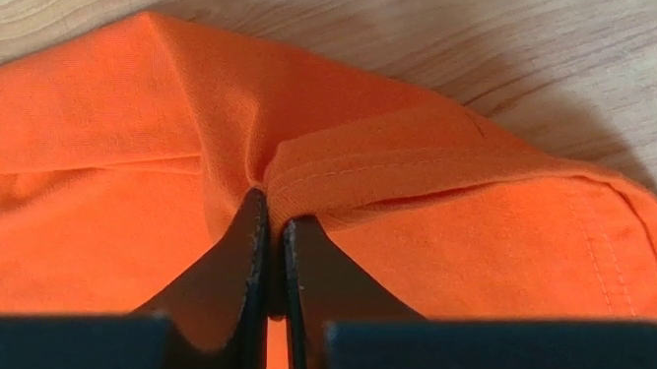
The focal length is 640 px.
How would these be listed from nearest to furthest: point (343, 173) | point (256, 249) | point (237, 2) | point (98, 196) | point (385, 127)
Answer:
point (256, 249) → point (343, 173) → point (385, 127) → point (237, 2) → point (98, 196)

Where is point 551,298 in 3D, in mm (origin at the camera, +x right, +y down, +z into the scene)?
(67, 34, 201)

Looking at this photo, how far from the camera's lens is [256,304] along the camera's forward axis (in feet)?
0.271

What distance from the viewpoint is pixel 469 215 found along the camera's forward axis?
19.5cm

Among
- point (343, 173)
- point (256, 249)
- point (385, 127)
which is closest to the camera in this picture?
point (256, 249)

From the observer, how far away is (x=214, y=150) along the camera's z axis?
0.601 feet

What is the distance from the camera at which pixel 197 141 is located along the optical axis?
204 millimetres

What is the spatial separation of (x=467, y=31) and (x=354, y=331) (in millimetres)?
159

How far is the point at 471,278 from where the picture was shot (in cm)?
20.4

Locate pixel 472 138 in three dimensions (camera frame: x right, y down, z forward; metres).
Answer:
(0.039, -0.013, 0.176)

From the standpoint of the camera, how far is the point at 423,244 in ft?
0.657

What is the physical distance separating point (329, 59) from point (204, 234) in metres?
0.079

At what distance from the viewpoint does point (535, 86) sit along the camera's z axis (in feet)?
0.595

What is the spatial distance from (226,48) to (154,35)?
0.093 feet

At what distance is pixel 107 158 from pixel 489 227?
0.127 m

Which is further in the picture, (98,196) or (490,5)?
(98,196)

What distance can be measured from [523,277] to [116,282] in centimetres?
14.9

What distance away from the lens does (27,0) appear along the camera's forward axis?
0.211 metres

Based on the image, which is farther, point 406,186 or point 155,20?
point 155,20

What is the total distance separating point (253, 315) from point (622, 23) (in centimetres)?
13.8

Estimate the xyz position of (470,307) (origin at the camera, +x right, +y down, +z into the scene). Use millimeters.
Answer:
(44, 38, 207)

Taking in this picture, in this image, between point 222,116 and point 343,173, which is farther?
point 222,116

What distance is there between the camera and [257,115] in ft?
0.572
